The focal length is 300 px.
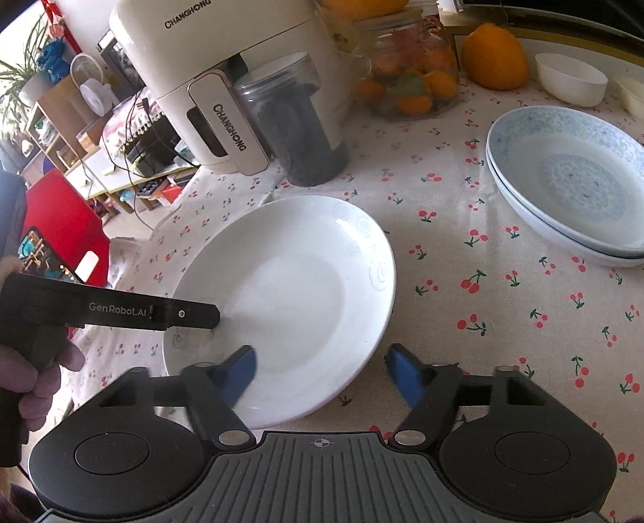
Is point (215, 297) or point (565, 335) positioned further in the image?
point (215, 297)

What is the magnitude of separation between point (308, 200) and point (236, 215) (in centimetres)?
11.2

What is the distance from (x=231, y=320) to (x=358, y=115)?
0.971ft

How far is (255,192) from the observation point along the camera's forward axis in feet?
1.048

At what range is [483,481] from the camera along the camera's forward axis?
39 millimetres

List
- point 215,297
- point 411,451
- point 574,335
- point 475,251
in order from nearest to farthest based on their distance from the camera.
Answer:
point 411,451 → point 574,335 → point 475,251 → point 215,297

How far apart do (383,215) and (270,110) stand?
13.1cm

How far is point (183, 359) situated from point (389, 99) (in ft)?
1.113

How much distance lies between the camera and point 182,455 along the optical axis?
0.152 feet

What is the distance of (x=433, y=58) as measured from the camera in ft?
0.860

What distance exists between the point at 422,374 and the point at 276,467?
63mm

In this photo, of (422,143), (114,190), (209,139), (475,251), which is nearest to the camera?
(475,251)

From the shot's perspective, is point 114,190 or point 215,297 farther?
point 114,190

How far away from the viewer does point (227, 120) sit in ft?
0.791

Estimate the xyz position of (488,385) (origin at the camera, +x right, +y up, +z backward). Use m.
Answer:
(0.049, -0.032, -0.076)

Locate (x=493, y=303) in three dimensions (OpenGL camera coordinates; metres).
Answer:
(0.105, -0.016, -0.162)

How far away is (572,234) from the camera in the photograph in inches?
5.08

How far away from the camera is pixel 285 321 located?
0.674ft

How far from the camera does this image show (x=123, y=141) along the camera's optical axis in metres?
0.772

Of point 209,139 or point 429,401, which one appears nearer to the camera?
point 429,401

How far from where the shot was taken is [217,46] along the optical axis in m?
0.222

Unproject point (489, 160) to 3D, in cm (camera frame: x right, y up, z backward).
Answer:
(12.5, 8.8, -18.7)

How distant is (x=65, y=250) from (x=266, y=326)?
46.2 cm
